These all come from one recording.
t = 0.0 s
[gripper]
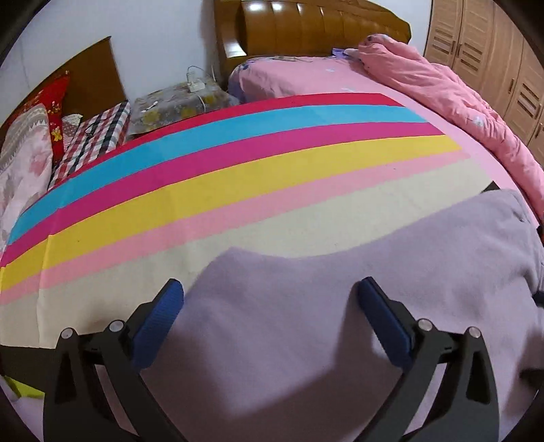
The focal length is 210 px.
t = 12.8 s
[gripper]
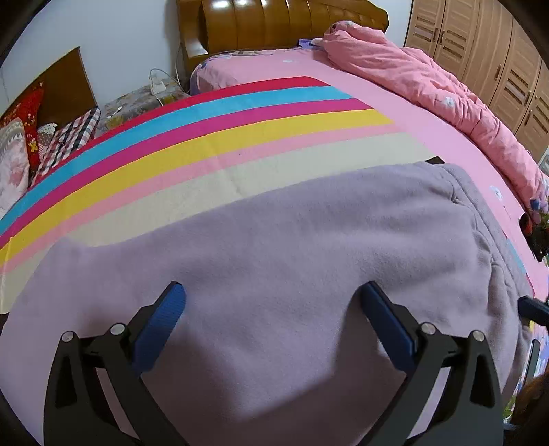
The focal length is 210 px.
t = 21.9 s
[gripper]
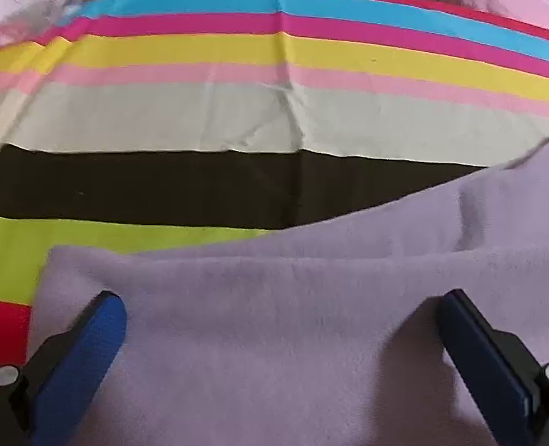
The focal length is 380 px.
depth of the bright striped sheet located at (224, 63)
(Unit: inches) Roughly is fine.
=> About 10 in.
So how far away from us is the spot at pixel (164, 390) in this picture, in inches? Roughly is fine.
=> About 4 in.
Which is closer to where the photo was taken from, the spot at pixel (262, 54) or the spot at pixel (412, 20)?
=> The spot at pixel (262, 54).
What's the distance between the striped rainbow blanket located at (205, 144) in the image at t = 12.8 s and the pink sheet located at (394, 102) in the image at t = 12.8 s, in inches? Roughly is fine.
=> About 27 in.
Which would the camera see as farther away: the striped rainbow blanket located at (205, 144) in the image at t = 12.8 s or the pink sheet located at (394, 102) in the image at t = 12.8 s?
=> The pink sheet.
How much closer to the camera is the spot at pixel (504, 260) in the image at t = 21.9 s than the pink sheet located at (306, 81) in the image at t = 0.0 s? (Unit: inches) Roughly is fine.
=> 20 in.
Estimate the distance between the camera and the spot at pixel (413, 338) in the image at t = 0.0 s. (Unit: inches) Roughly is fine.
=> About 2 in.
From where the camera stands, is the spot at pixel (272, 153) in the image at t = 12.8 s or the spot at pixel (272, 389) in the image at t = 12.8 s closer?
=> The spot at pixel (272, 389) in the image at t = 12.8 s.
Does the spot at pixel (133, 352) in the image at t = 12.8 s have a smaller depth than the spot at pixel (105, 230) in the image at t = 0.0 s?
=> Yes.
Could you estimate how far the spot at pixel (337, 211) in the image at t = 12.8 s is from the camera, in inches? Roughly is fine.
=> About 5 in.
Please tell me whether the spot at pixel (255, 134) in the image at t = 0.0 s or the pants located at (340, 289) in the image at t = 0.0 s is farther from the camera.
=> The spot at pixel (255, 134) in the image at t = 0.0 s.
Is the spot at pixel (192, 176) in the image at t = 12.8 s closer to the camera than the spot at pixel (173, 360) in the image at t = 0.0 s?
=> No.
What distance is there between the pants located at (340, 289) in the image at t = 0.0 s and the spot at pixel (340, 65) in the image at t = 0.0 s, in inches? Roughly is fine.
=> About 49 in.
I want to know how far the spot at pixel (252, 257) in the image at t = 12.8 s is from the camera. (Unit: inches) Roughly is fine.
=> About 4 in.
